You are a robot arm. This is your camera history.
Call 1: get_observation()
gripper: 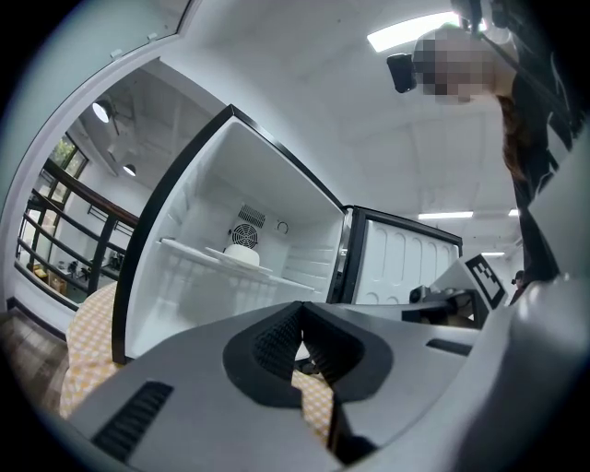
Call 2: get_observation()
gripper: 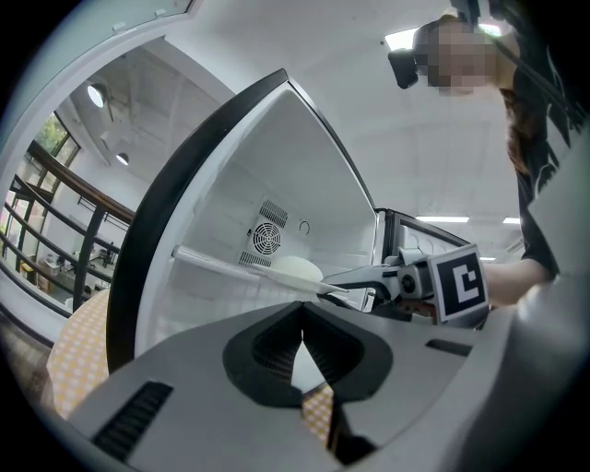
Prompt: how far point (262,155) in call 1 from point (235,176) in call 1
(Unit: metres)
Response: about 0.124 m

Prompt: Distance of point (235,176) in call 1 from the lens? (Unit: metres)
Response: about 0.345 m

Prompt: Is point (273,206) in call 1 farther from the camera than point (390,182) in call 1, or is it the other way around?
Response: point (390,182) in call 1

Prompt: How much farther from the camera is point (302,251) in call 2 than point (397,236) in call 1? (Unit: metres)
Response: 0.103 m

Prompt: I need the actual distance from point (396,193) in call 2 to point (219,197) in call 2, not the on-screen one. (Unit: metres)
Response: about 3.914 m

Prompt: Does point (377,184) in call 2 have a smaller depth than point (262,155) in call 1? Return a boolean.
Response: false

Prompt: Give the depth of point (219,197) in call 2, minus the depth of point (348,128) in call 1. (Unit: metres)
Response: -1.827 m

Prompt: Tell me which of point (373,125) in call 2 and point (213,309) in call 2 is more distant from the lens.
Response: point (373,125) in call 2

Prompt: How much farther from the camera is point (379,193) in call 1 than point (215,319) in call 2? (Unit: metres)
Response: 2.945 m

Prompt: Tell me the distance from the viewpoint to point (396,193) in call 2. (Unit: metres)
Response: about 2.961 m

